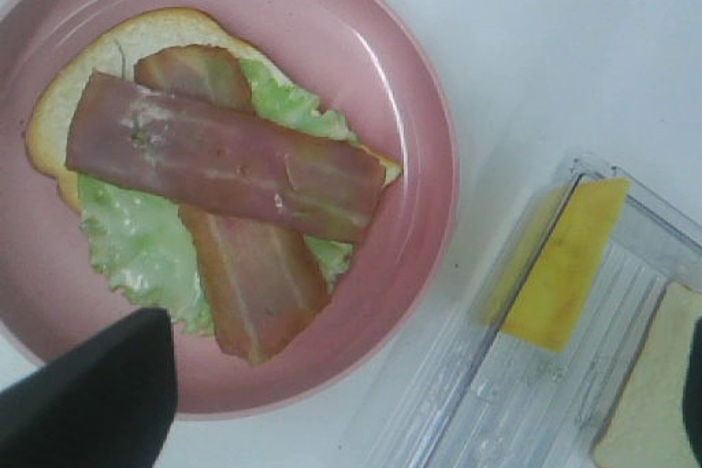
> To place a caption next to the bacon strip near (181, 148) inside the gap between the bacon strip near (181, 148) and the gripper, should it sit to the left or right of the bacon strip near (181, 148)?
right
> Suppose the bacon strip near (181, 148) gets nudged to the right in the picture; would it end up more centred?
yes
